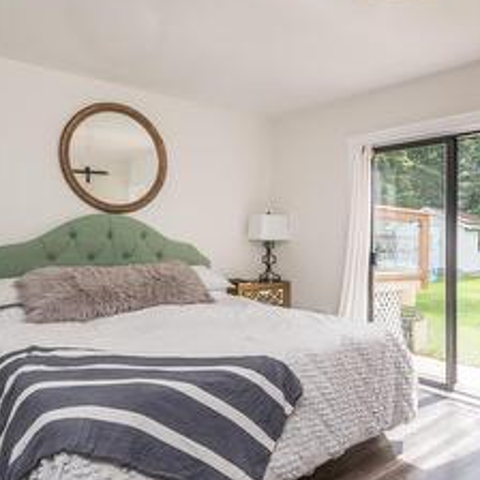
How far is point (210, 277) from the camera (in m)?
3.61
